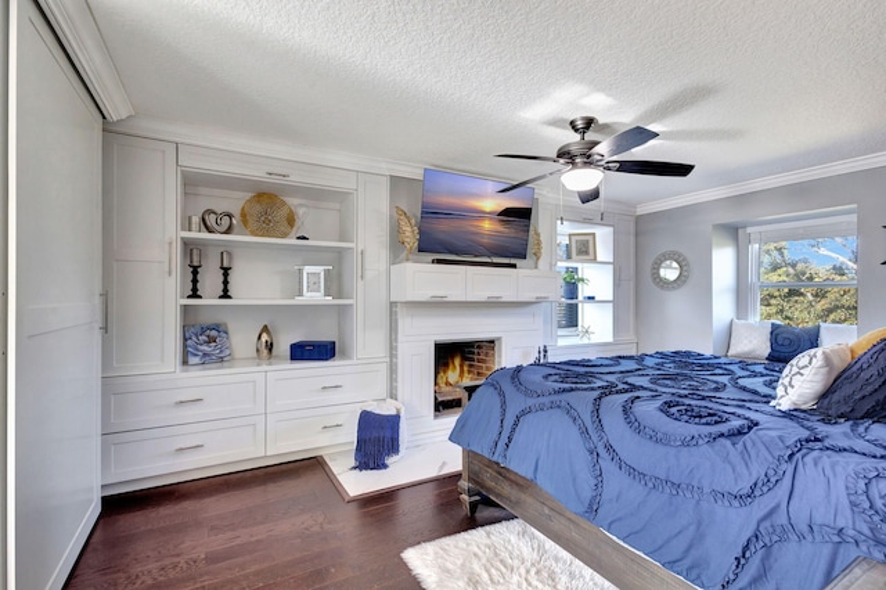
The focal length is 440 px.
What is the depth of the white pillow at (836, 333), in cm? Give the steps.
Endpoints: (819, 334), (857, 334)
Physical span ≈ 32.8 cm
Span in the image = 857 - 819 = 38 px
Distance = focal length * physical span / span in the image = 440 * 32.8 / 38 = 379.8 cm
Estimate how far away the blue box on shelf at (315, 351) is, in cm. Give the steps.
Endpoints: (289, 350), (336, 350)
Physical span ≈ 36.8 cm
Span in the image = 336 - 289 = 47 px
Distance = focal length * physical span / span in the image = 440 * 36.8 / 47 = 344.5 cm
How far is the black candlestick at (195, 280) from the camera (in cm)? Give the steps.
Endpoints: (194, 265), (194, 298)
Physical span ≈ 25.1 cm
Span in the image = 298 - 265 = 33 px
Distance = focal length * physical span / span in the image = 440 * 25.1 / 33 = 334.7 cm
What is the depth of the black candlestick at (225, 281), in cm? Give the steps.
Endpoints: (225, 267), (225, 299)
Physical span ≈ 25.1 cm
Span in the image = 299 - 267 = 32 px
Distance = focal length * physical span / span in the image = 440 * 25.1 / 32 = 345.1 cm
